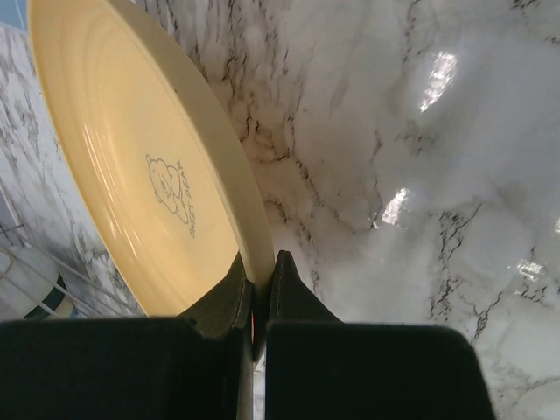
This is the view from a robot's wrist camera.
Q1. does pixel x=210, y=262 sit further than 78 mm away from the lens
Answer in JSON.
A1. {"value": true}

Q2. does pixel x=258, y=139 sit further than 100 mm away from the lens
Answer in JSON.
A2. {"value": true}

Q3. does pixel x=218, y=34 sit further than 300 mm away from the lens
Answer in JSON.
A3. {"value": false}

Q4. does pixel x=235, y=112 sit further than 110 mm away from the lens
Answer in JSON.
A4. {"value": true}

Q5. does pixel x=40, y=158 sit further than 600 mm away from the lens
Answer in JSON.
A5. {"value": false}

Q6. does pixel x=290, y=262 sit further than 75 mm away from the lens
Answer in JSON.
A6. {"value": true}

